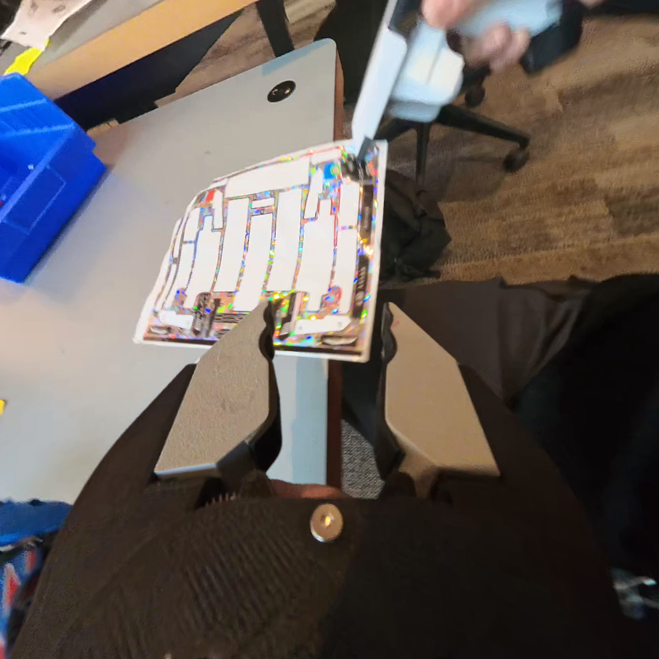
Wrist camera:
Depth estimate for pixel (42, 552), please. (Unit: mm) 157
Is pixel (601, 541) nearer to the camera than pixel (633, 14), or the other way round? pixel (601, 541)
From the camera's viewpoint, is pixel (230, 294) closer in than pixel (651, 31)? Yes
